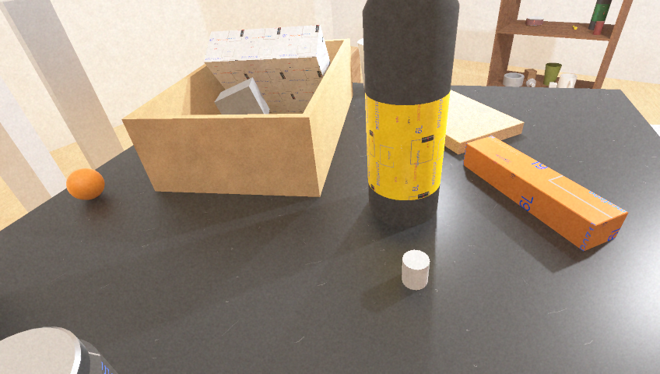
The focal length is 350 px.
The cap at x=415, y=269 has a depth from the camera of 13.1in.
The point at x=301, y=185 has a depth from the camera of 19.0in.
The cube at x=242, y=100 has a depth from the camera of 21.0in.
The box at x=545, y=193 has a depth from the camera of 15.5in.
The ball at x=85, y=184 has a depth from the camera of 20.0in.
